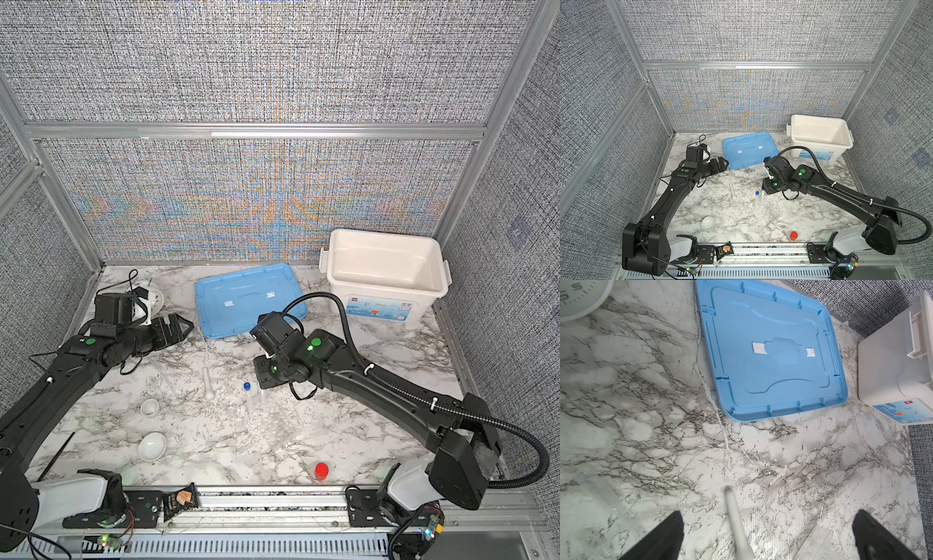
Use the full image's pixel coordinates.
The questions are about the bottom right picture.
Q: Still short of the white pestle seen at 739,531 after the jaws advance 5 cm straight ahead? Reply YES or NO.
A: YES.
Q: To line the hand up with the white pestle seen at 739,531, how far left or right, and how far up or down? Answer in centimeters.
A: Left by 3.8 cm, down by 14.8 cm.
